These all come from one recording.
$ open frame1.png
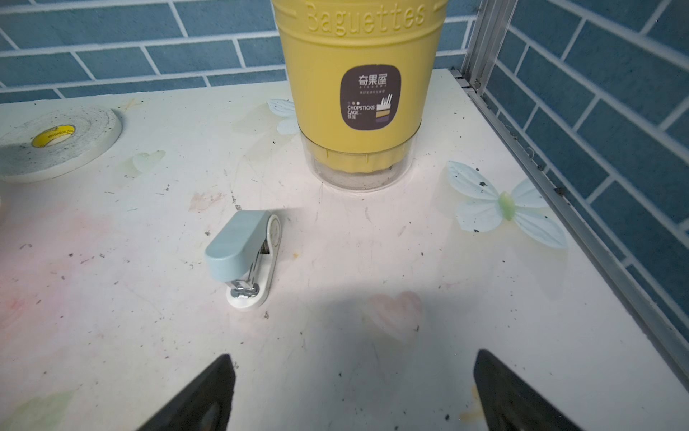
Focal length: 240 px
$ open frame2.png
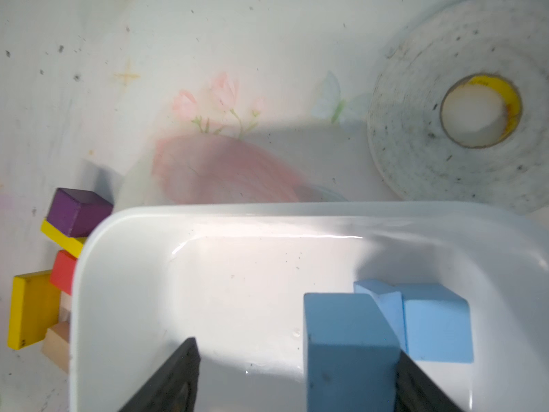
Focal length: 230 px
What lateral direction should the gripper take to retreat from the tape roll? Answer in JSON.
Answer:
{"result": "left"}
